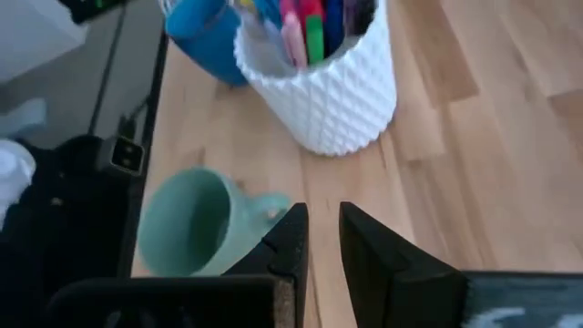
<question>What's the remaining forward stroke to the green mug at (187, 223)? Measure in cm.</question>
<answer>14.0</answer>
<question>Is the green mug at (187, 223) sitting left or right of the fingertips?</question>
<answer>left</answer>
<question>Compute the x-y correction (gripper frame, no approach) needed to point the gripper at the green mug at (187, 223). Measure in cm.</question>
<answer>11.3 left and 9.0 down</answer>
